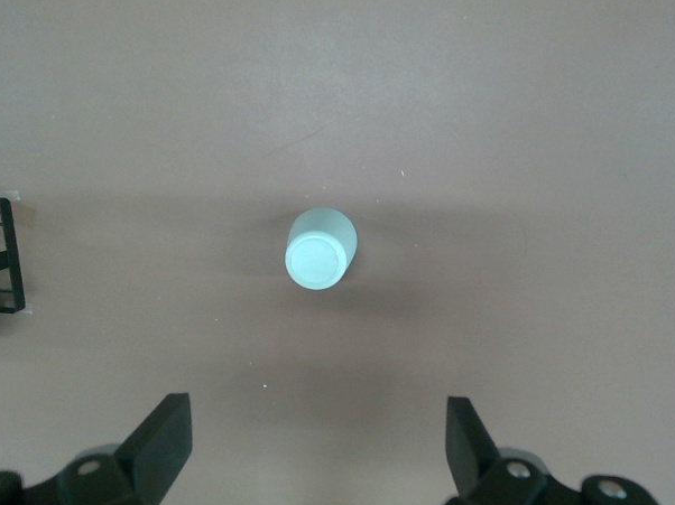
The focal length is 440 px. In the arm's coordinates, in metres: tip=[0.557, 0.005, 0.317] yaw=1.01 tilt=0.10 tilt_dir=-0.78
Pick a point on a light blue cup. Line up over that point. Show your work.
Light blue cup: at (322, 235)
Spot straight below the gripper: (342, 258)
Gap right in the picture ≈ -0.018 m
Gap up in the picture ≈ 0.021 m
Picture right, in the arm's axes = (cos(yaw), sin(yaw)) = (cos(1.01), sin(1.01)) = (0.532, 0.847)
Picture up, in the arm's axes = (-sin(yaw), cos(yaw)) = (-0.847, 0.532)
Move = gap right × picture right + gap up × picture up = -0.018 × (0.532, 0.847) + 0.021 × (-0.847, 0.532) = (-0.027, -0.004) m
New position = tip + move = (0.557, 0.005) + (-0.027, -0.004) = (0.530, 0.001) m
Distance to move = √((-0.027)² + (-0.004)²) = 0.027 m
Lined up before the move (within 0.02 m)? 0.027 ≥ 0.02, so no
